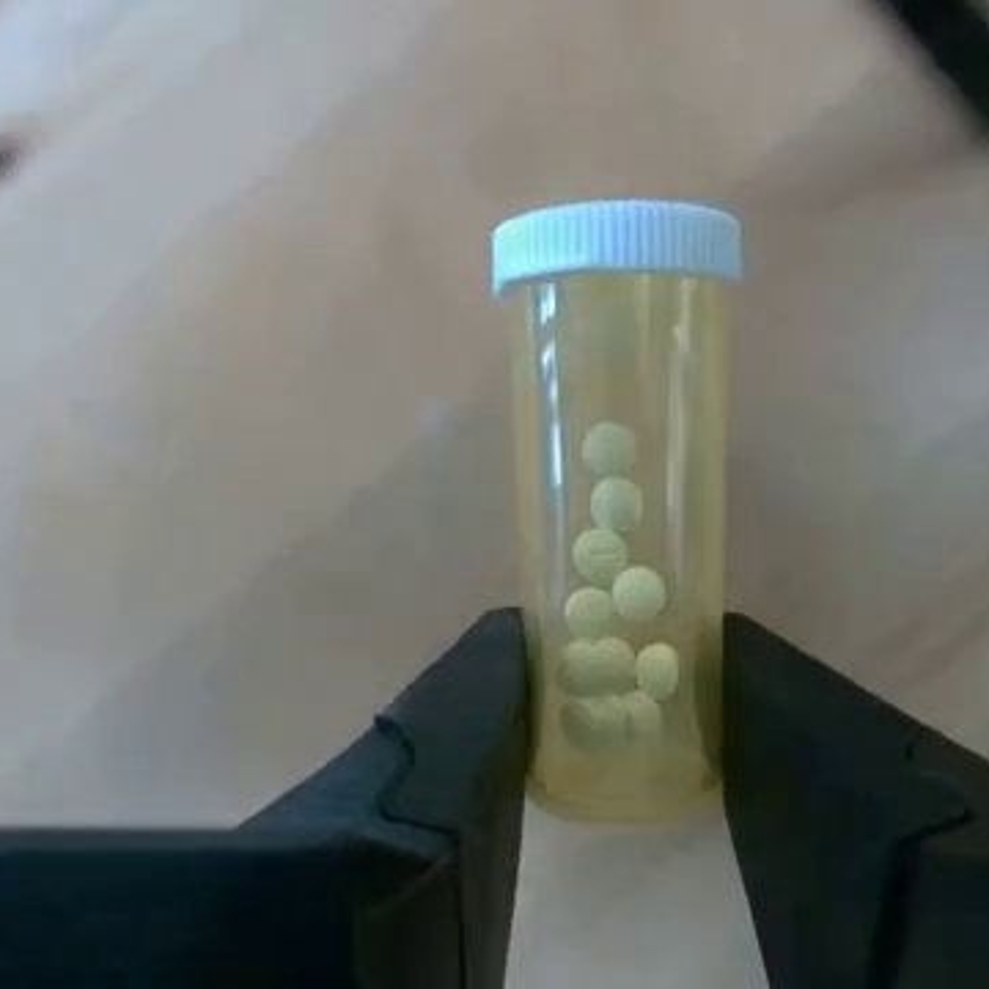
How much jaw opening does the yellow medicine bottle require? 23 millimeters
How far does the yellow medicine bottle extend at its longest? 65 millimeters
